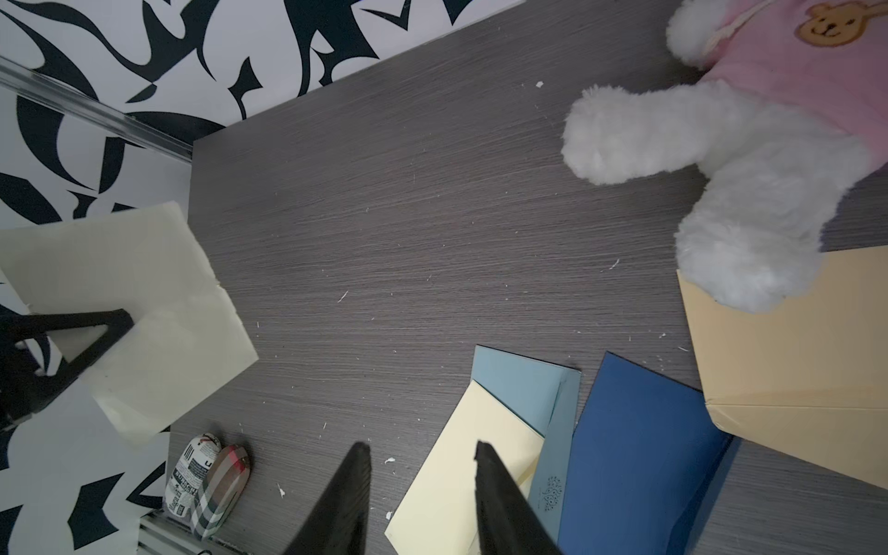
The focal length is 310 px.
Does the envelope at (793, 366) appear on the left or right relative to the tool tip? Right
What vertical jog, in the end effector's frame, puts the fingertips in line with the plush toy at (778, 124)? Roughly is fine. 8 cm up
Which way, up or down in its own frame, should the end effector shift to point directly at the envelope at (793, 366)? Down
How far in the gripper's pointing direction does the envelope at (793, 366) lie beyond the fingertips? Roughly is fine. 12 cm
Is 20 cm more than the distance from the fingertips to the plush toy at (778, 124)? No
